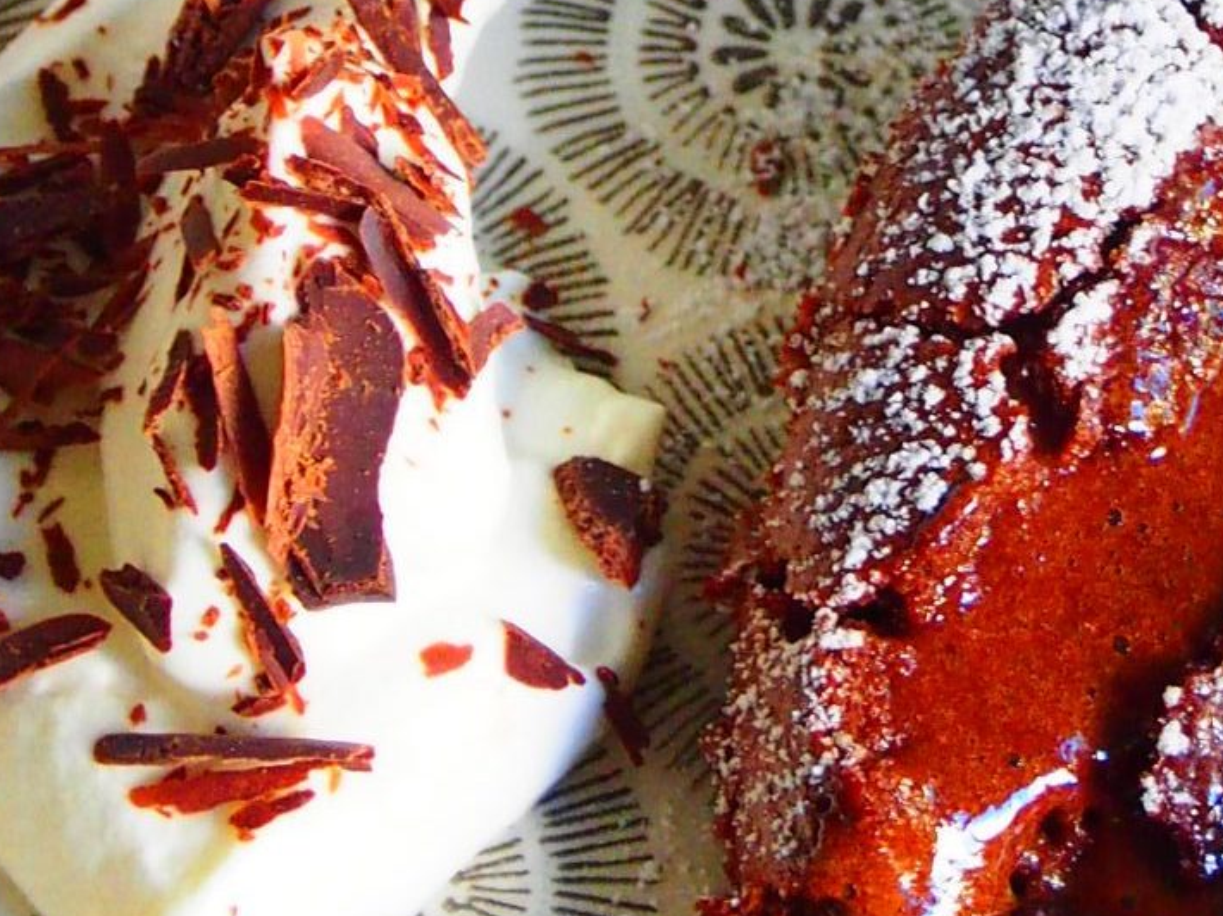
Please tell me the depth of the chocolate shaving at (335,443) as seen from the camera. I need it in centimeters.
roughly 26.2 cm

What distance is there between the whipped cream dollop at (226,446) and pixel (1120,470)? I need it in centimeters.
roughly 5.4 cm

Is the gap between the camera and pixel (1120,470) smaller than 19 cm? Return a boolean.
false

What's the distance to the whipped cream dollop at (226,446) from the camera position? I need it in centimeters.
roughly 26.1 cm

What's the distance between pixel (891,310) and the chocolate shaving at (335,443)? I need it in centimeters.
roughly 3.5 cm

